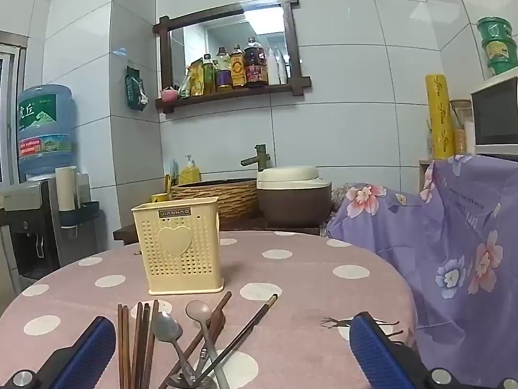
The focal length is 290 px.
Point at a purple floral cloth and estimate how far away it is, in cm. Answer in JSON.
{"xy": [469, 256], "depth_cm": 62.2}
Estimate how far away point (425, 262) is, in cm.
72.9
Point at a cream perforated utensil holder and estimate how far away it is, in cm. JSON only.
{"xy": [177, 232], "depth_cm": 46.2}
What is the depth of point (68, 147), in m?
1.070
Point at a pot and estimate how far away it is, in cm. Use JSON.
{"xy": [293, 198], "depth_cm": 85.1}
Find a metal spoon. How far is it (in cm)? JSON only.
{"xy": [198, 312], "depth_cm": 37.7}
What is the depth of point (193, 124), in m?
1.388
